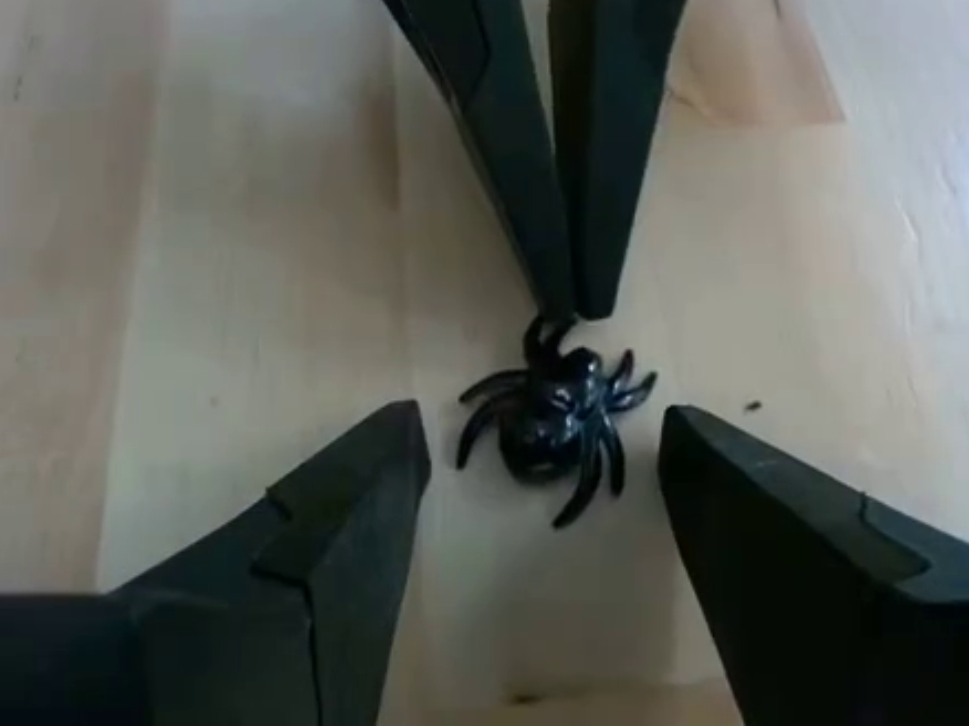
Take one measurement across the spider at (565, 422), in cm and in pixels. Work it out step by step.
True size ≈ 2.1 cm
Opposite edges: (492, 376), (625, 460)
Size in the image = √((625 - 492)² + (460 - 376)²) = 157 px
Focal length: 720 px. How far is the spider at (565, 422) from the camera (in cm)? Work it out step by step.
Distance = focal length × true size / size in the image = 720 × 2.1 / 157 = 9.6 cm
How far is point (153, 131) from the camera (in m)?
0.115
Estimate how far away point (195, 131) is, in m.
0.116
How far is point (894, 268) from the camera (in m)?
0.112
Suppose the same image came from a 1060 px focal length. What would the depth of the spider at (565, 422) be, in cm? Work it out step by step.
Distance = focal length × true size / size in the image = 1060 × 2.1 / 157 = 14.2 cm
